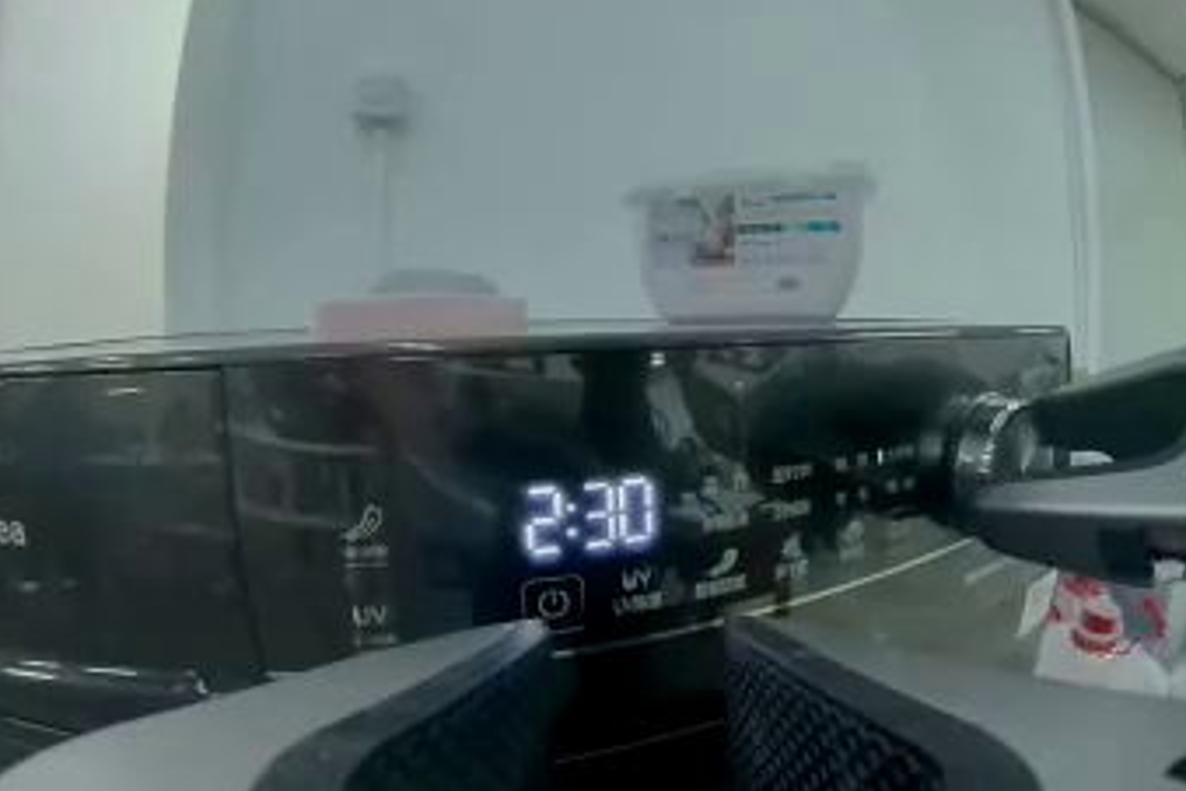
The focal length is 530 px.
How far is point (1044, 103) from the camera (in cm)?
136.9
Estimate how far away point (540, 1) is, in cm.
88.3
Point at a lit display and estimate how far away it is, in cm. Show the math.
Position in the image: (589, 519)
Edges: (520, 526), (660, 512)
Size in pixels = sqrt((660 - 520)^2 + (526 - 512)^2) = 141 px
Actual size: about 4.1 cm
Depth = focal length * actual size / size in pixels = 530 * 4.1 / 141 = 15.4 cm
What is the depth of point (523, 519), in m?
0.14
